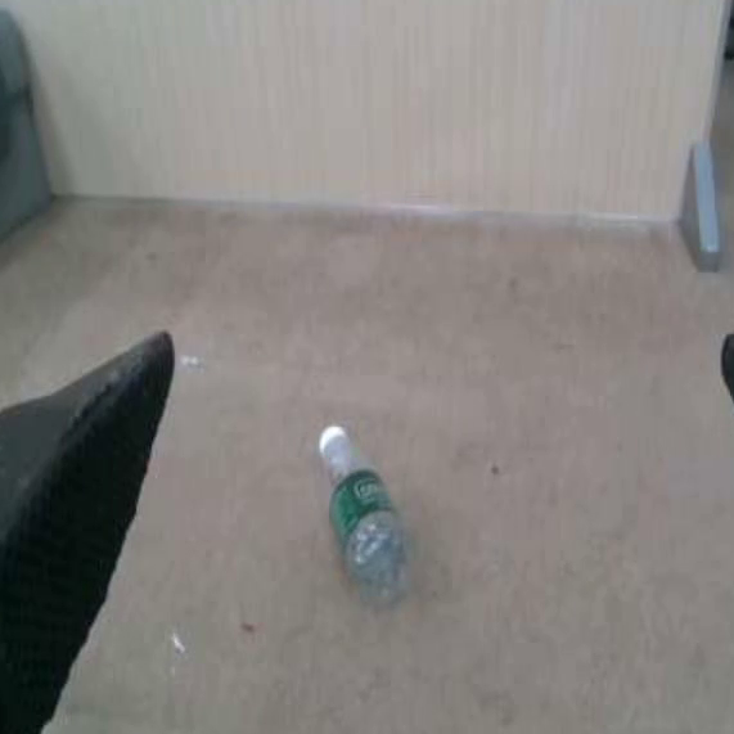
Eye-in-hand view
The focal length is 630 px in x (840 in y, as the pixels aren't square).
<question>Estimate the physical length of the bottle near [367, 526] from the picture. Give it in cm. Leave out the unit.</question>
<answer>17.6</answer>
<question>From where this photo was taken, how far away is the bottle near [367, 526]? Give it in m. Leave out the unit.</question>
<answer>0.528</answer>
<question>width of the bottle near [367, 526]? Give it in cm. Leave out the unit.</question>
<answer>5.5</answer>
